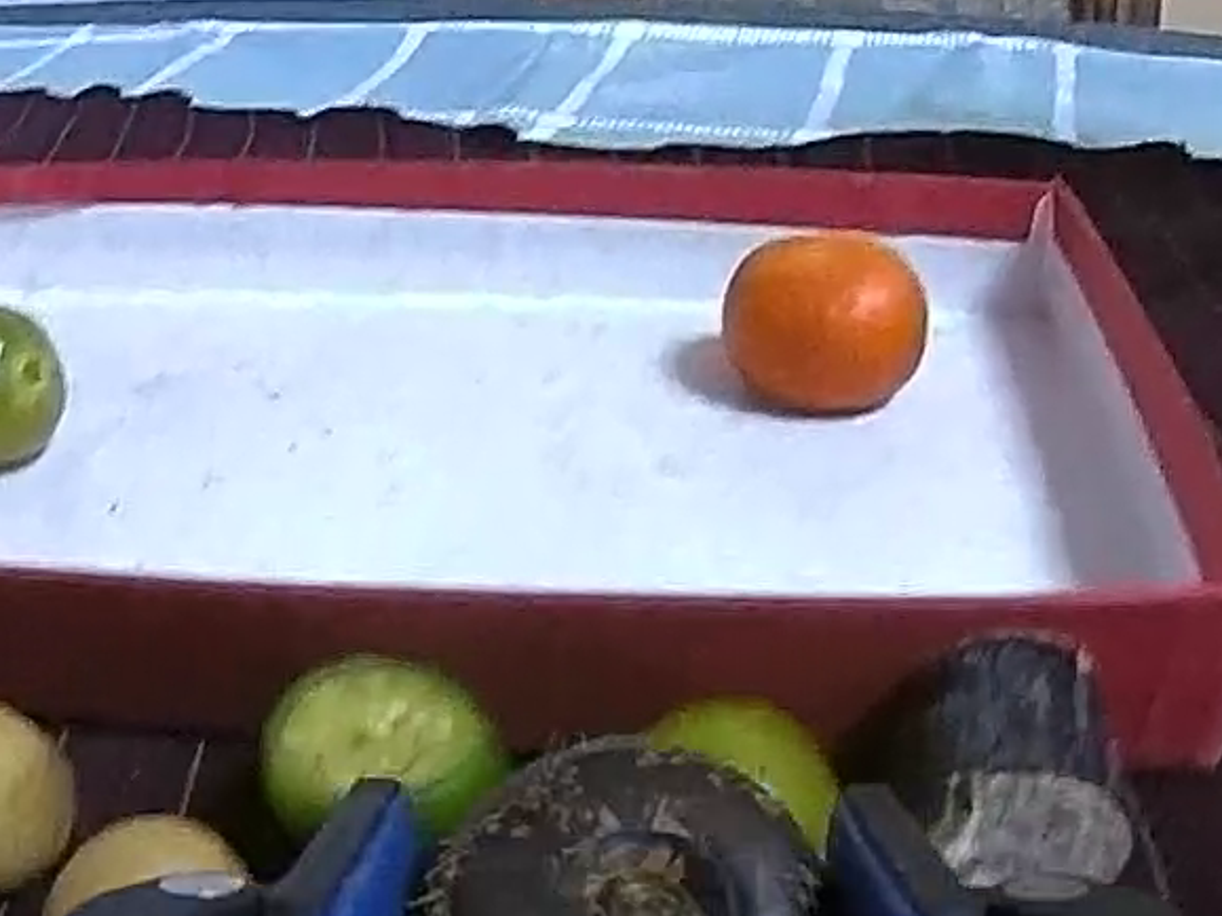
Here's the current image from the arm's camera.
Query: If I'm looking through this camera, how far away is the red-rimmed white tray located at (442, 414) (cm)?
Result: Looks like 34.1 cm.
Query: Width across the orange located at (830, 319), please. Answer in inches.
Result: I'd estimate 1.7 in.
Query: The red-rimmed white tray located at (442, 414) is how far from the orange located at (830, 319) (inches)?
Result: It's about 3.4 in.
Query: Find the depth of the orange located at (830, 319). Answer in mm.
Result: Around 322 mm.
